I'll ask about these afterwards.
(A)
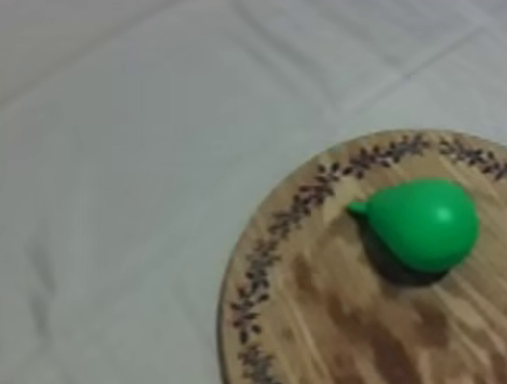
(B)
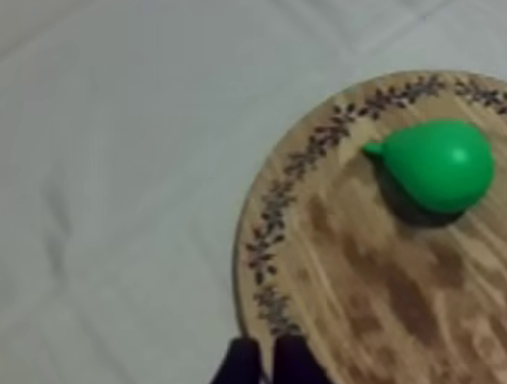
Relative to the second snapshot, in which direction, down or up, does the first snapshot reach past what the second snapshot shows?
up
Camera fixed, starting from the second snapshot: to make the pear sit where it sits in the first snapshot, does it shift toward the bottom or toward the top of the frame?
toward the bottom
